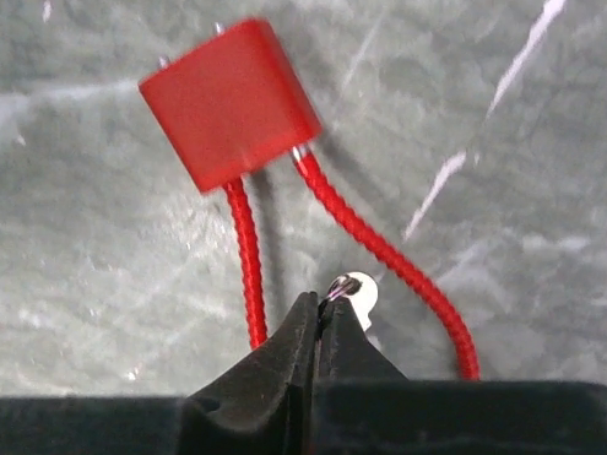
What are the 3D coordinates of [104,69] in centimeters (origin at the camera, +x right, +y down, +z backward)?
(-5.2, -4.2, -14.5)

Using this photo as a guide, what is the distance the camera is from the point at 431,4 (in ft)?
0.43

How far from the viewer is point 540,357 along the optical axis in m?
0.15

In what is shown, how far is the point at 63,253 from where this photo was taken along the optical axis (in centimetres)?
16.3

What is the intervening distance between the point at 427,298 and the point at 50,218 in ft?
0.36

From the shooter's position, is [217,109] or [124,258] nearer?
[217,109]

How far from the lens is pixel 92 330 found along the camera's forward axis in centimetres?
17.0

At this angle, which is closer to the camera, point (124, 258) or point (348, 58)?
point (348, 58)

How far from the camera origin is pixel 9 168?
0.16m

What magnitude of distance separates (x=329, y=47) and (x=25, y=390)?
0.15m

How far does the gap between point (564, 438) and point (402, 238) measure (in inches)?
4.71

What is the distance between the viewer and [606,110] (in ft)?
0.43

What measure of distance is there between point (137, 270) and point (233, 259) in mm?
29

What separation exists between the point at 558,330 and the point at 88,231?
0.463ft

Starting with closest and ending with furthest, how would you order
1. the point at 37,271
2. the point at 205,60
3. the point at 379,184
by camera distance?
1. the point at 205,60
2. the point at 379,184
3. the point at 37,271

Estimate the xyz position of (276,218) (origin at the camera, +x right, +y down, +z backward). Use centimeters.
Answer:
(-0.7, -0.2, -15.2)

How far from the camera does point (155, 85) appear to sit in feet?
0.42

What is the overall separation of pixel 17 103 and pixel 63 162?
0.74 inches

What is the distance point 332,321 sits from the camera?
118 millimetres

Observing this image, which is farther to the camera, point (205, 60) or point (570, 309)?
point (570, 309)

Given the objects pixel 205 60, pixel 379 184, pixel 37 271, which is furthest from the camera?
pixel 37 271

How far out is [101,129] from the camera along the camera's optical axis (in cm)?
15.0

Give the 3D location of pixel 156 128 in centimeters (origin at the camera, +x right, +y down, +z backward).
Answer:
(-3.9, -2.7, -14.8)
